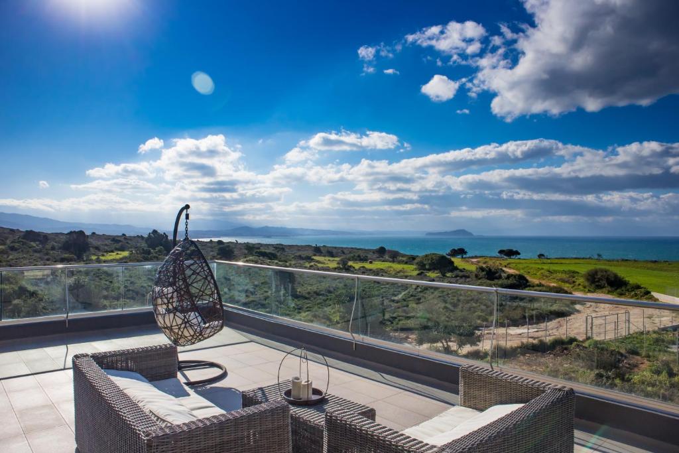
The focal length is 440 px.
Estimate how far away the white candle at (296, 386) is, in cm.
311.5
